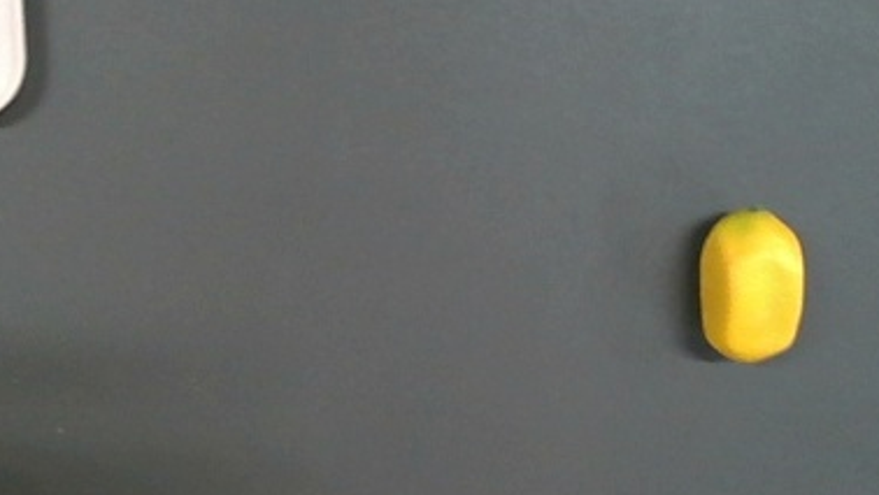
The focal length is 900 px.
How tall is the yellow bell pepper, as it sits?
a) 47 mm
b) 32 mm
a
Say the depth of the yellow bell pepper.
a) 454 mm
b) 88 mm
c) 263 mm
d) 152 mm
a
